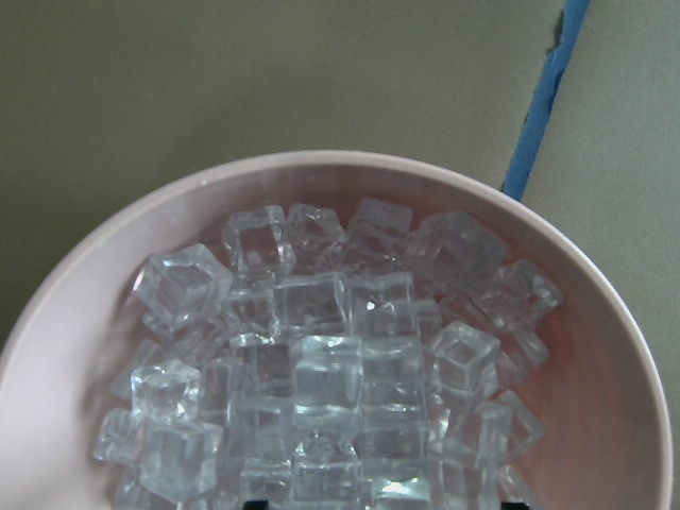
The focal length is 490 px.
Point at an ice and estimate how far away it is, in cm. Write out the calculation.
Pixel: (183, 286)
Edge pixels: (153, 255), (213, 315)
Span in the image = sqrt((213 - 153)**2 + (315 - 255)**2) = 85 px
Actual span ~ 3.0 cm
Depth = focal length * actual span / span in the image = 490 * 3.0 / 85 = 17.3 cm
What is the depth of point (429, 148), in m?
0.224
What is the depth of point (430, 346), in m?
0.176
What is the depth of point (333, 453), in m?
0.177
